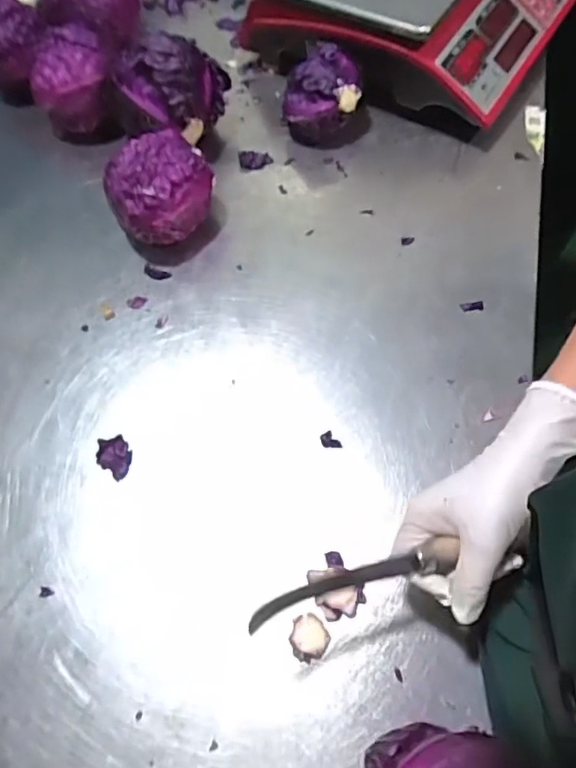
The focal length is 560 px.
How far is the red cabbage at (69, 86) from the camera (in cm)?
60.1
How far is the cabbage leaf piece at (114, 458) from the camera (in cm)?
46.7
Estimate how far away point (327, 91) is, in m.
0.56
